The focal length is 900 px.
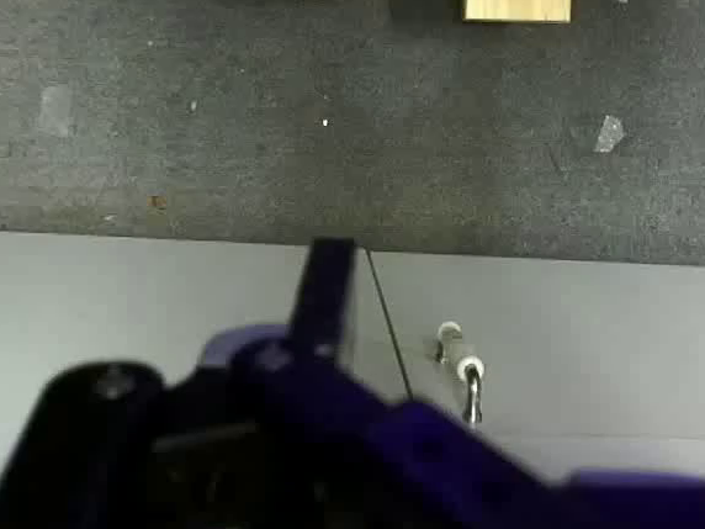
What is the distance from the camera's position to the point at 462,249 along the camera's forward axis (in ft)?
4.084

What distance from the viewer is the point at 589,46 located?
47.29 inches

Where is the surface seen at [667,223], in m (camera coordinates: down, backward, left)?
(-0.057, -1.251, -0.444)

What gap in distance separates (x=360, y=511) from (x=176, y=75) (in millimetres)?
1149

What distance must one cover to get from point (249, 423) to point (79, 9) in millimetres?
1161

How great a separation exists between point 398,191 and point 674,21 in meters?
0.447

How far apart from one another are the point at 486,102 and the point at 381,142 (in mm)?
153

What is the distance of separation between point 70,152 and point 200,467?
3.775 feet

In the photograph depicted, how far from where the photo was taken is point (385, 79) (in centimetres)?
119.9

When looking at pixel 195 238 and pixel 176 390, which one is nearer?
pixel 176 390

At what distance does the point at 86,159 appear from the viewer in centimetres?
120.1

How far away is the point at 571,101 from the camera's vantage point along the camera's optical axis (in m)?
1.214

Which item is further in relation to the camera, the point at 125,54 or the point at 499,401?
the point at 125,54

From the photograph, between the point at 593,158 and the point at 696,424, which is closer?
the point at 696,424

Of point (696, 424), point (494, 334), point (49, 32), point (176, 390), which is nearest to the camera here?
point (176, 390)

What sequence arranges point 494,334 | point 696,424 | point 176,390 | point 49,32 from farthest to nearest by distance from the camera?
point 49,32 → point 494,334 → point 696,424 → point 176,390

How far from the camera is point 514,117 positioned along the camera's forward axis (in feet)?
3.986

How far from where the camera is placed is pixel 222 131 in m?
1.203

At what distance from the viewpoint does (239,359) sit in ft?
0.387

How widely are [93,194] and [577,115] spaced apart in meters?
0.659

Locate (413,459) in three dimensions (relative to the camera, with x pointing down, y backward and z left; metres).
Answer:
(0.019, -0.091, -0.006)

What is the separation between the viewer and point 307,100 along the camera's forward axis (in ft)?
3.937

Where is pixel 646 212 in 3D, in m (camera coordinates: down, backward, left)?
(-0.073, -1.247, -0.413)
